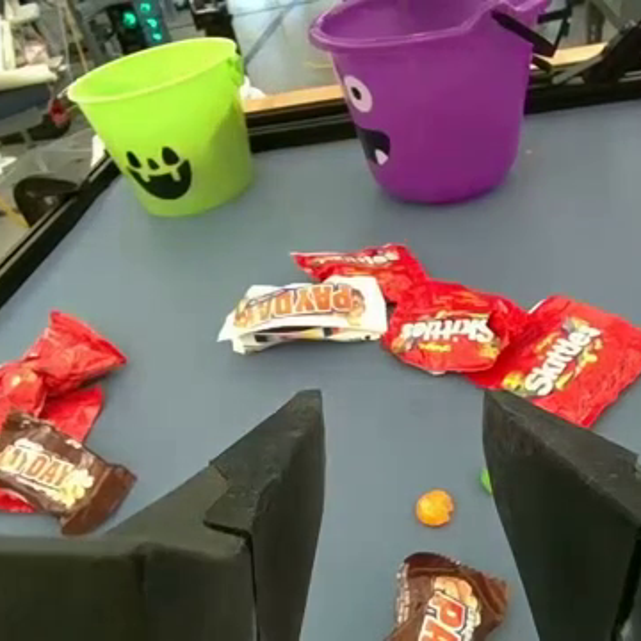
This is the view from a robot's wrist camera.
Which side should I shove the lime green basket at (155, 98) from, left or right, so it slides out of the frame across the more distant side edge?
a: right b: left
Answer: b
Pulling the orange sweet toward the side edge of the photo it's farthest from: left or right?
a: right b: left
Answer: b
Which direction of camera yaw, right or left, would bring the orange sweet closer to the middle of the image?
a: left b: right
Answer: b
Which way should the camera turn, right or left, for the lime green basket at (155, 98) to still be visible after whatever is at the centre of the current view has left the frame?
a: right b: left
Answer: b
